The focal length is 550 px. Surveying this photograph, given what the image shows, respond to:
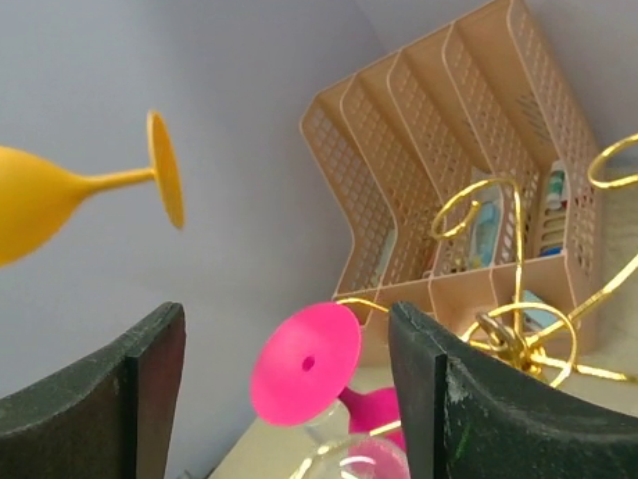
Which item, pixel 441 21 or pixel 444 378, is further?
pixel 441 21

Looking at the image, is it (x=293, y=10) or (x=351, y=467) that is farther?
(x=293, y=10)

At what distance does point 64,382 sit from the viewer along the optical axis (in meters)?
0.088

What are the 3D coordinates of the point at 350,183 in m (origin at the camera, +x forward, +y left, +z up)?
(0.859, -0.048, 0.086)

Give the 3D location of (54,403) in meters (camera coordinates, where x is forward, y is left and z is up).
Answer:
(0.078, 0.039, -0.024)

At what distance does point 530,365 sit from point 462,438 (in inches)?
6.58

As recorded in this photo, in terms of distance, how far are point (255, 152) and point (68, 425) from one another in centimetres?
78.7

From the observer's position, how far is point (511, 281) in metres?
0.619

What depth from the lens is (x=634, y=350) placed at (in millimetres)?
550

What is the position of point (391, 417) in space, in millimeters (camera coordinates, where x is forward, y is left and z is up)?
(297, -40, -97)

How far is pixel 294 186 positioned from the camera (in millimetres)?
878

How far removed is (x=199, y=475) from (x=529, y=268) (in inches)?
24.00

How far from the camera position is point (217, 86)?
79.5 cm

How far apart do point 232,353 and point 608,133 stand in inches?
24.73

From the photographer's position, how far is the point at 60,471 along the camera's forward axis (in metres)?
0.067

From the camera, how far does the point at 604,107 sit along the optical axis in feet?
2.358

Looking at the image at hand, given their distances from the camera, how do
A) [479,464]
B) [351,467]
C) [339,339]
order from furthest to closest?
[339,339] > [351,467] > [479,464]

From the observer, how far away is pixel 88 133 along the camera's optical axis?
723 mm

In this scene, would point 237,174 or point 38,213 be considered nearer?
point 38,213

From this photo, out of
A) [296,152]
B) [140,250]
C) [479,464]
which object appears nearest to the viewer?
[479,464]

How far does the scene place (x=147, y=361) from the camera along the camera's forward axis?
107 millimetres

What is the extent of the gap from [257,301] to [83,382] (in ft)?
2.599

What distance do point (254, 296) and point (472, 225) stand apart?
35.0 centimetres
